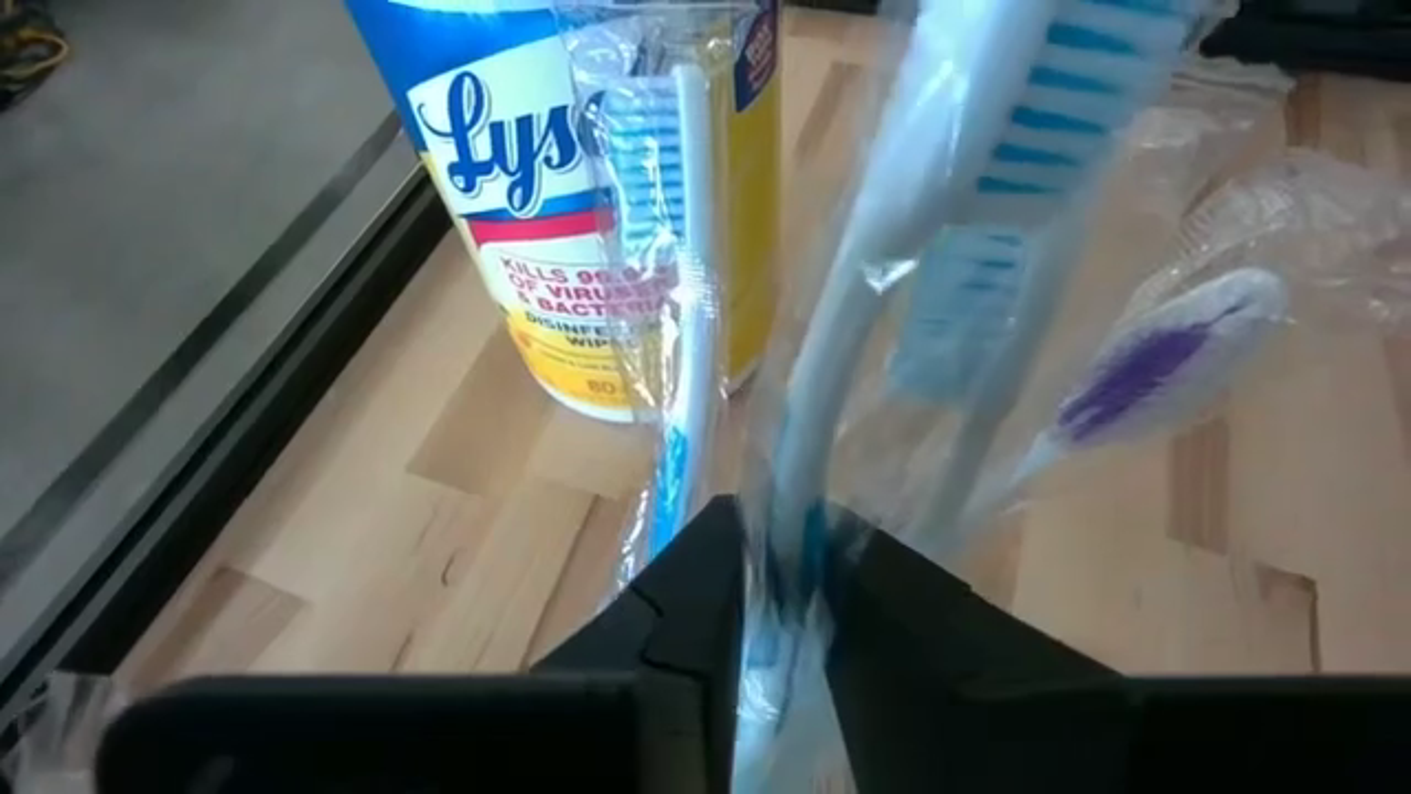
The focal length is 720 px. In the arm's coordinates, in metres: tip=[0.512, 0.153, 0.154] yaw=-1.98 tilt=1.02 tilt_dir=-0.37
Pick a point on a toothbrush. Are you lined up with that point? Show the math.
Toothbrush: at (653, 106)
Where the gripper would land if it went straight down: (777, 528)
Gap right in the picture ≈ -0.019 m
Gap up in the picture ≈ 0.082 m
Picture right, in the arm's axes = (cos(yaw), sin(yaw)) = (cos(-1.98), sin(-1.98)) = (-0.398, -0.917)
Picture up, in the arm's axes = (-sin(yaw), cos(yaw)) = (0.917, -0.398)
Move = gap right × picture right + gap up × picture up = -0.019 × (-0.398, -0.917) + 0.082 × (0.917, -0.398) = (0.083, -0.015) m
Goal = tip + move = (0.512, 0.153) + (0.083, -0.015) = (0.595, 0.138) m
Distance to move = √(0.083² + (-0.015)²) = 0.084 m
Lined up (within 0.02 m)? 0.084 ≥ 0.02, so no
